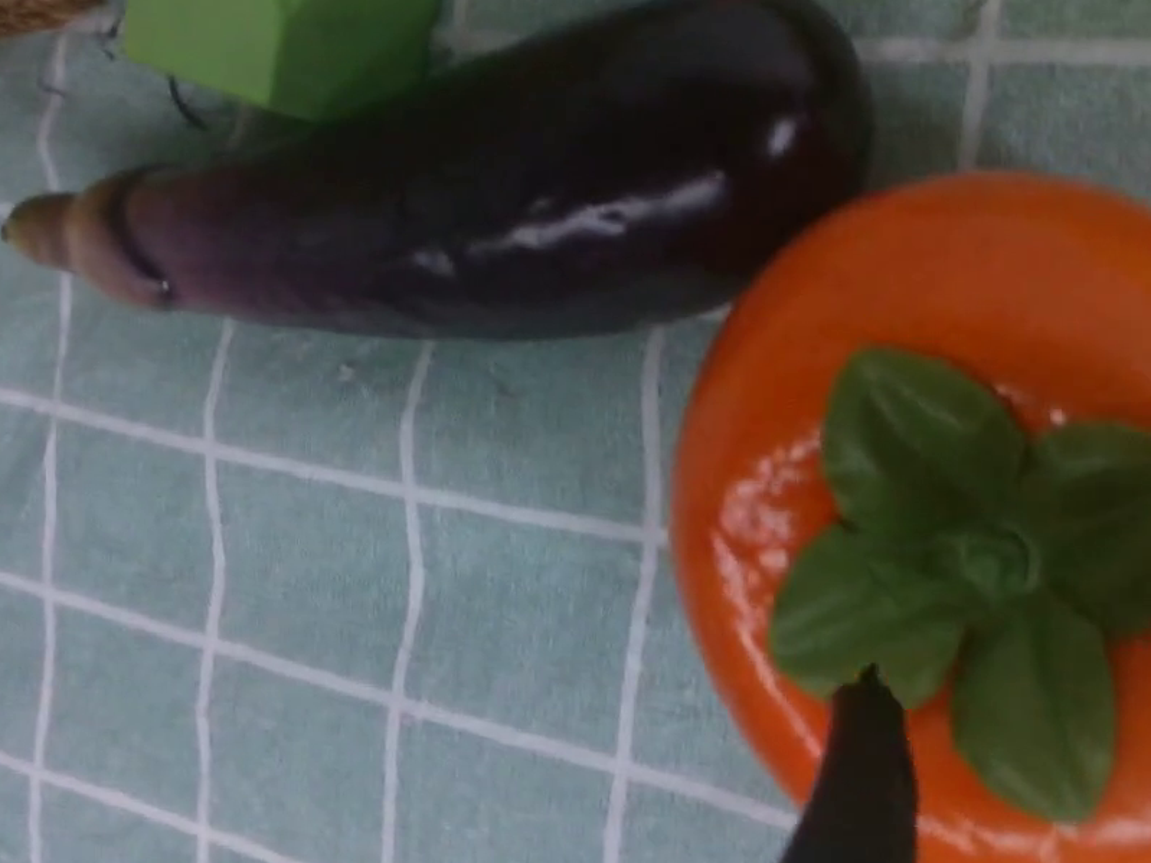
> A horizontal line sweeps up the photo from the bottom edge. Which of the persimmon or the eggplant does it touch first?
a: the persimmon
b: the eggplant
a: the persimmon
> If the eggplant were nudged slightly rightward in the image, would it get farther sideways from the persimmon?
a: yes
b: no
b: no
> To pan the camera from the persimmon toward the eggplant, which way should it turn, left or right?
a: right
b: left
b: left
